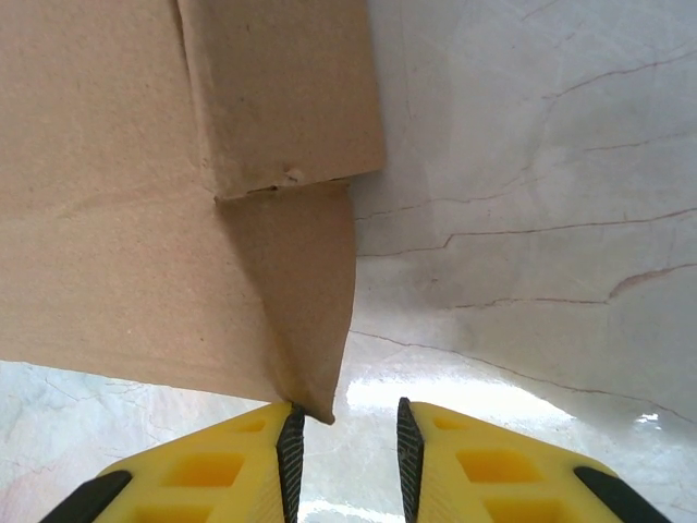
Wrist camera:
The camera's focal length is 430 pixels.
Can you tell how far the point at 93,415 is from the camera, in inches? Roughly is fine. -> approx. 9 inches
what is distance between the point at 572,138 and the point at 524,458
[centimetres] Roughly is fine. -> approx. 6 centimetres
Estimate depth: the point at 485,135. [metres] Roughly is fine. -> approx. 0.09 metres
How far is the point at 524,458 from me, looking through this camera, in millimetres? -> approx. 65 millimetres
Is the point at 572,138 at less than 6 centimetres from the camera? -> nope
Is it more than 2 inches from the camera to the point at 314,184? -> yep
